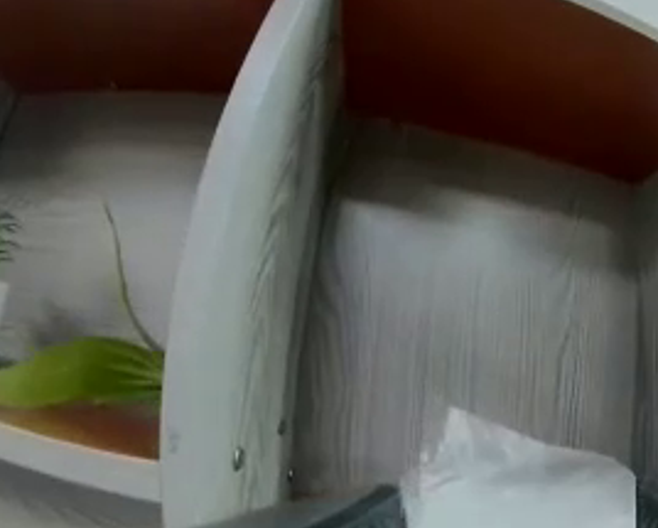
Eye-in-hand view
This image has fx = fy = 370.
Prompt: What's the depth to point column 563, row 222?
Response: 23.2 centimetres

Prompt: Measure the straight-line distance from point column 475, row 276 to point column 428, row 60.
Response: 13.6 centimetres

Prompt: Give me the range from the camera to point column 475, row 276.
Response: 23.2 centimetres

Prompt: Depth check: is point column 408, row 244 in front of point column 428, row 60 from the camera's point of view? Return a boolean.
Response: False

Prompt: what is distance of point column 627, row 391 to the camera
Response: 19.6 centimetres

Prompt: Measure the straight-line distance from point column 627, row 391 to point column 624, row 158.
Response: 18.2 centimetres

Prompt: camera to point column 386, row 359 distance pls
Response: 22.6 centimetres

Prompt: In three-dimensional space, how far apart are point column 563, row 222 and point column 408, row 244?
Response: 11.7 centimetres

